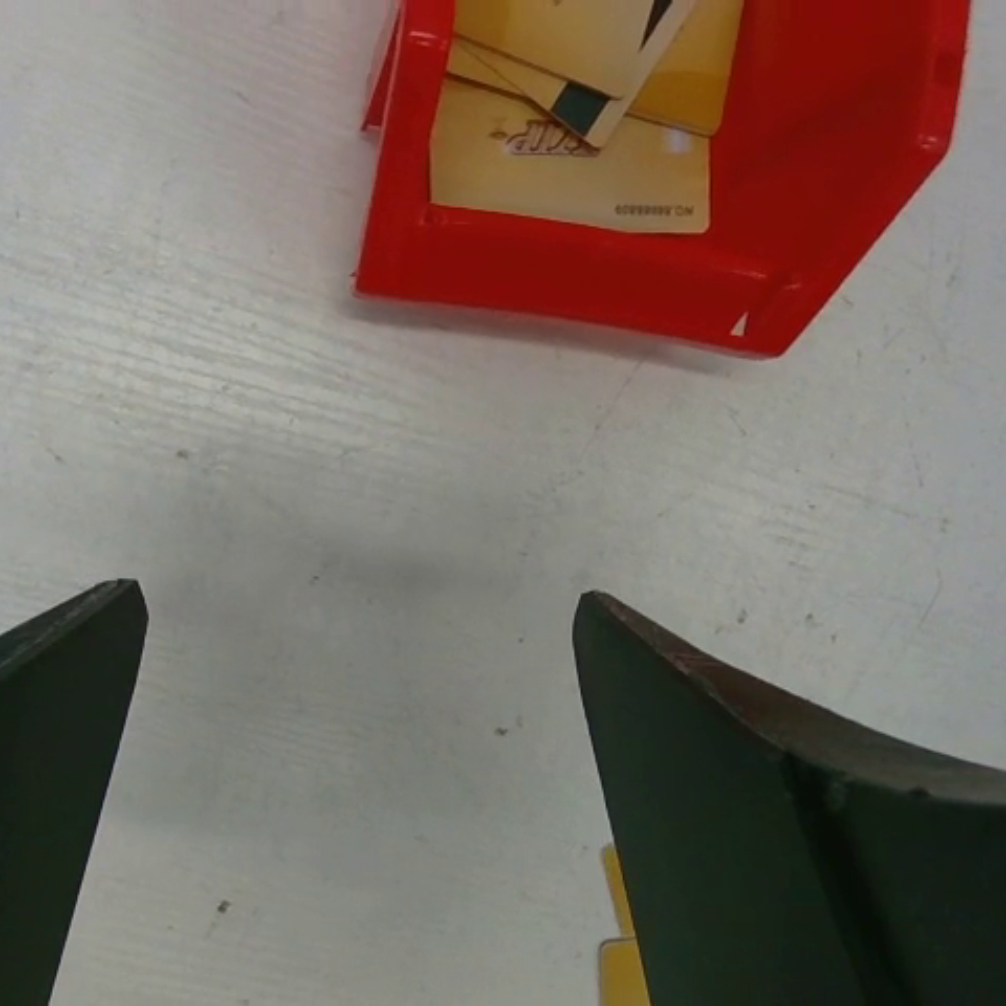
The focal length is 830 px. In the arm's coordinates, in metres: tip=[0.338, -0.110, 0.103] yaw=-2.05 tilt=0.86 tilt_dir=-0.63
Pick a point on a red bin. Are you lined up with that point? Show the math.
Red bin: at (598, 283)
Spot straight below the gripper: (315, 558)
Offset right in the image ≈ 0.067 m
Offset up in the image ≈ 0.072 m
Image right, in the arm's axes = (cos(yaw), sin(yaw)) = (cos(-2.05), sin(-2.05)) = (-0.461, -0.887)
Image up, in the arm's axes = (-sin(yaw), cos(yaw)) = (0.887, -0.461)
Move = offset right × image right + offset up × image up = 0.067 × (-0.461, -0.887) + 0.072 × (0.887, -0.461) = (0.033, -0.093) m
New position = tip + move = (0.338, -0.110) + (0.033, -0.093) = (0.371, -0.203) m
Distance to move = √(0.033² + (-0.093)²) = 0.099 m
Lined up (within 0.02 m)? 0.099 ≥ 0.02, so no
